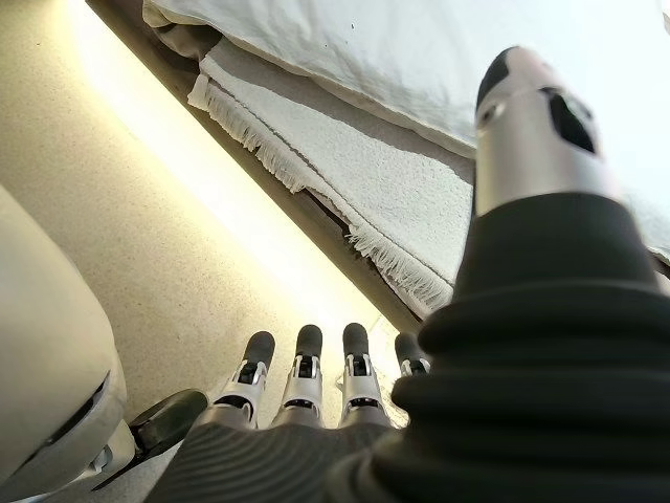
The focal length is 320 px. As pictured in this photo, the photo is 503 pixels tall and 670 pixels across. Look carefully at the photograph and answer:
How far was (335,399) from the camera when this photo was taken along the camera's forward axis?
1.921 ft

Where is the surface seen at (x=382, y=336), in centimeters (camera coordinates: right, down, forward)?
(9.8, 15.9, 64.4)

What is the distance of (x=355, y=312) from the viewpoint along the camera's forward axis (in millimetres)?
658

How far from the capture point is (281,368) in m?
0.594

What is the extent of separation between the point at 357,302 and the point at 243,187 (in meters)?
0.340

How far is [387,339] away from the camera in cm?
64.5

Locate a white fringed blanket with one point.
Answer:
(367, 167)

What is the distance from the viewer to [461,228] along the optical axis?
17.94 inches

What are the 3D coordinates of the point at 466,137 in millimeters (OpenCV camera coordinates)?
(179, -161, 435)

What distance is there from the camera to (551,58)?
1.511 feet

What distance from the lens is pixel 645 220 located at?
0.437 m

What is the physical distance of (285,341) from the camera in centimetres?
60.8
